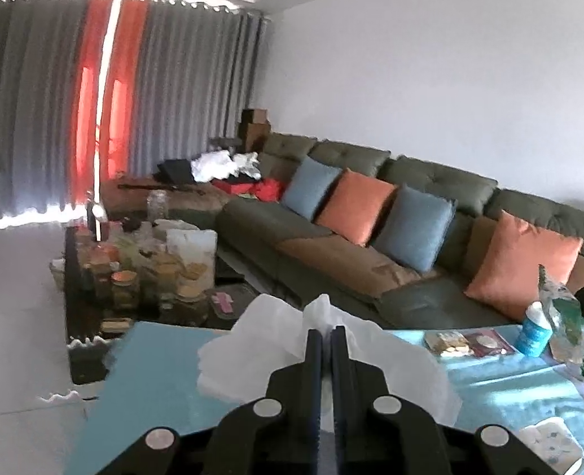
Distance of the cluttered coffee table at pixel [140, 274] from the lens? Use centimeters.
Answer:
Looks like 105.7 cm.
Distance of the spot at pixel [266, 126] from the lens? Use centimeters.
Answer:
Looks like 369.5 cm.
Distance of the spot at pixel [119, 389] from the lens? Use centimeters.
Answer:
Looks like 30.7 cm.
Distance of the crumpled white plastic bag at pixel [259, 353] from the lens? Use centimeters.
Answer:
Looks like 13.3 cm.
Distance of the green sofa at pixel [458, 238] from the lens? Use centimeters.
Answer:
Looks like 160.8 cm.
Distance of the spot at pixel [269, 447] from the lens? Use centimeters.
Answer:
Looks like 6.5 cm.
